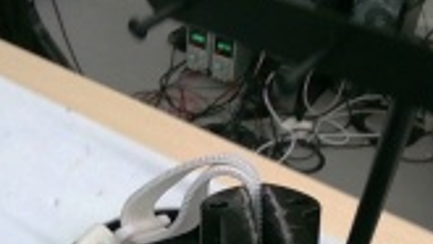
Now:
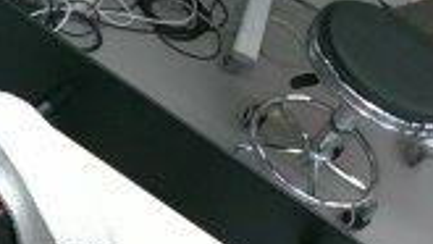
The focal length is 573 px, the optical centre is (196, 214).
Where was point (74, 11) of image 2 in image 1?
[298, 139]
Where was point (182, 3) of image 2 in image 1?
[393, 115]
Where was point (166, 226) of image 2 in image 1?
out of view
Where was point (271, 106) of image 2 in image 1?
out of view
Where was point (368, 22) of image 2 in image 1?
out of view
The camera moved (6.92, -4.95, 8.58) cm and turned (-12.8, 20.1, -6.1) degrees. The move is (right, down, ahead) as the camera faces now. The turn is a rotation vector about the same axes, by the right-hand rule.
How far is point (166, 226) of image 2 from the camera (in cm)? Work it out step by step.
Same point in image 1: out of view, so can't triangulate
Depth by eye ≈ 35.3 cm
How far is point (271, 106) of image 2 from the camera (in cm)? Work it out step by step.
Same point in image 1: out of view, so can't triangulate
Depth by eye ≈ 133.1 cm
